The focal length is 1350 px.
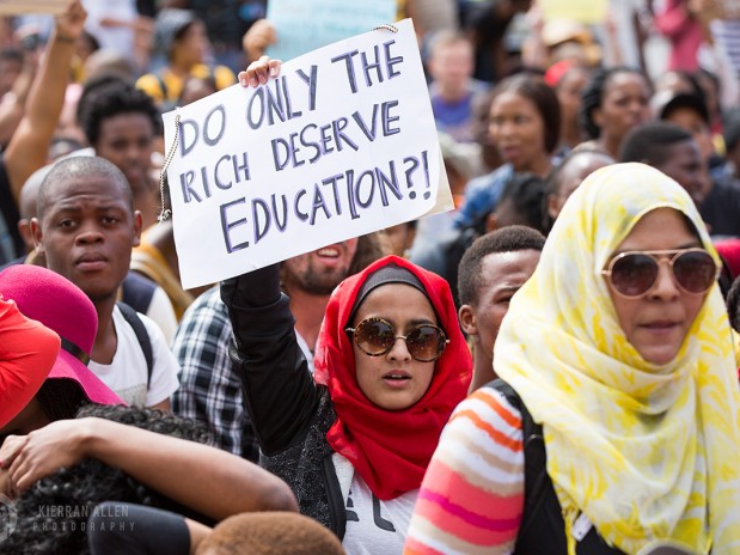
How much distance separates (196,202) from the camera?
355 centimetres

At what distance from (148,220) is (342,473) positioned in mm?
3486

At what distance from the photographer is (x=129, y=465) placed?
2.49 metres

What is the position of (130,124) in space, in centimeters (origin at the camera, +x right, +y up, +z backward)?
(-121, 77, -684)

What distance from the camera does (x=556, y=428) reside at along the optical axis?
2658mm

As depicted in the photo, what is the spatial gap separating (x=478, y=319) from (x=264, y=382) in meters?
0.80

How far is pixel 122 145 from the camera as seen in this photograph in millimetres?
6799

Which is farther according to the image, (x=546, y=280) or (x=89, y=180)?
(x=89, y=180)

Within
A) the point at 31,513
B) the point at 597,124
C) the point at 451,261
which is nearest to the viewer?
the point at 31,513

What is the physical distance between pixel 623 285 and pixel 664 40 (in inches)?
421

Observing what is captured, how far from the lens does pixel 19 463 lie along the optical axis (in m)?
2.53

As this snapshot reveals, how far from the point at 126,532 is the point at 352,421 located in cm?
134

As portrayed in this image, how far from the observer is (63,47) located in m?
5.97

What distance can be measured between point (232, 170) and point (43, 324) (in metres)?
0.63

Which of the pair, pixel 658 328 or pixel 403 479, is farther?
pixel 403 479

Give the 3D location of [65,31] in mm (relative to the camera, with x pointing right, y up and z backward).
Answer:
(-1336, 1077, -5924)

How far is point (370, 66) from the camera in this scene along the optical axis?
367cm

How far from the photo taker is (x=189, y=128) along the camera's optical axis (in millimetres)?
3620

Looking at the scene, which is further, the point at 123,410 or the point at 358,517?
the point at 358,517

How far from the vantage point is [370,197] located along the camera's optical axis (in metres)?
3.56

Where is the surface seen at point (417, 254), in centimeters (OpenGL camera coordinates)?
(20, 10, -574)

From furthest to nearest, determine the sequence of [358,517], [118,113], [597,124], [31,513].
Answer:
[597,124] > [118,113] > [358,517] > [31,513]

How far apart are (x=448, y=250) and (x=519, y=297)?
282 cm
